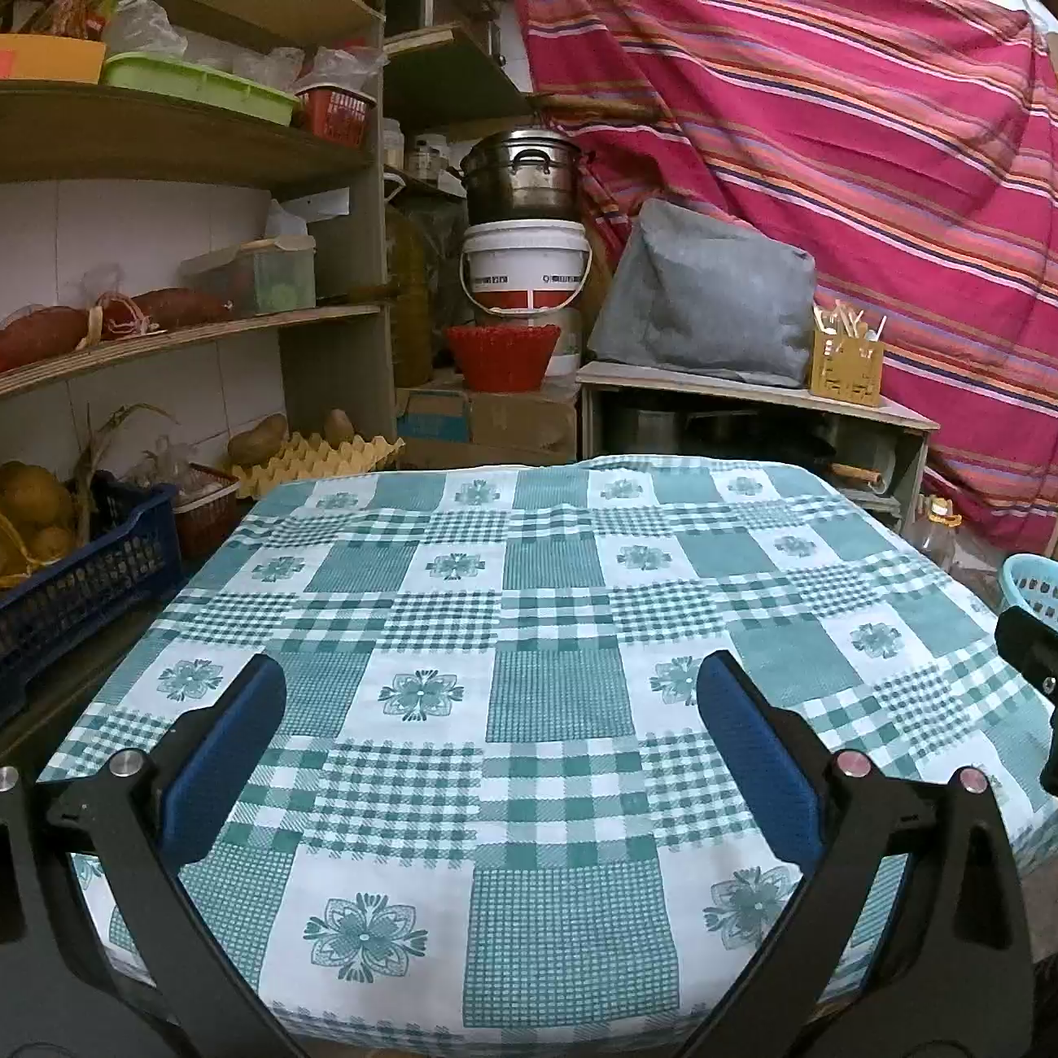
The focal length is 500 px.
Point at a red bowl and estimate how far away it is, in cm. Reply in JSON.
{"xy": [503, 355], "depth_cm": 91.0}
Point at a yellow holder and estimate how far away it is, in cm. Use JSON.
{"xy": [847, 371], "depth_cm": 75.6}
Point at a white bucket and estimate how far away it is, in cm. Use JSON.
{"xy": [526, 265], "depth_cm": 100.6}
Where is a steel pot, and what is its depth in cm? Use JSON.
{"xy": [522, 176], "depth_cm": 91.8}
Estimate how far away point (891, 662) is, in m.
0.250
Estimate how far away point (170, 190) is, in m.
0.574
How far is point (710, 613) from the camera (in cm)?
33.1
